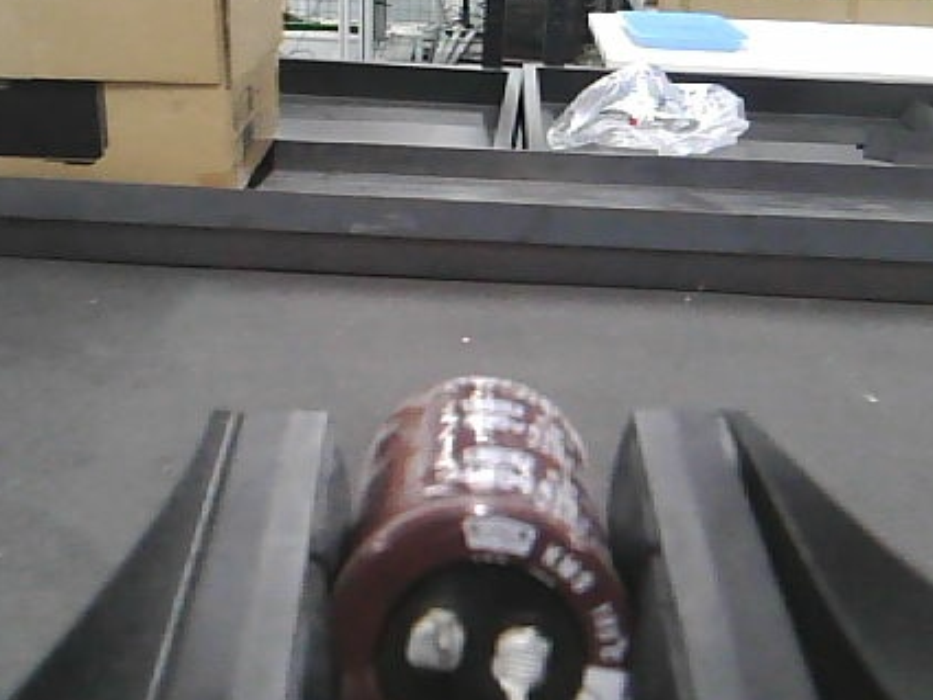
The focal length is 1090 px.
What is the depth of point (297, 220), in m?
0.942
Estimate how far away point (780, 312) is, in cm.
90.7
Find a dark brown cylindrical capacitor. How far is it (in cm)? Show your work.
Pixel: (481, 584)
Edges: (341, 566), (613, 566)
Apparent span = 613 - 341 = 272 px
Actual span ~ 2.5 cm
Distance from the camera = focal length * actual span / apparent span = 1090 * 2.5 / 272 = 10.0 cm
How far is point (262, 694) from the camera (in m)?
0.076
